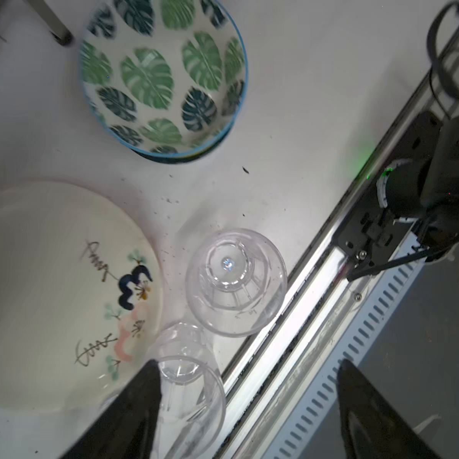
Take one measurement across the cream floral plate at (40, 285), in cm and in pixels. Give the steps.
True span ≈ 19.7 cm
Opposite edges: (14, 186), (66, 407)
Span in the image = √((66 - 14)² + (407 - 186)²) = 227 px
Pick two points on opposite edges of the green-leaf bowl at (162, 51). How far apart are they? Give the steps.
True span ≈ 12.4 cm
Opposite edges: (81, 81), (246, 81)
Span in the image = 246 - 81 = 165 px
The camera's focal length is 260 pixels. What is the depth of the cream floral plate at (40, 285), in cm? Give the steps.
Depth = focal length × true span / span in the image = 260 × 19.7 / 227 = 22.6 cm
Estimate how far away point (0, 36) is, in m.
0.26
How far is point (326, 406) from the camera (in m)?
0.32
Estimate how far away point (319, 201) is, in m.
0.31
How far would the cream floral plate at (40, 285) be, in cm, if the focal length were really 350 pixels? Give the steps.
Depth = focal length × true span / span in the image = 350 × 19.7 / 227 = 30.4 cm
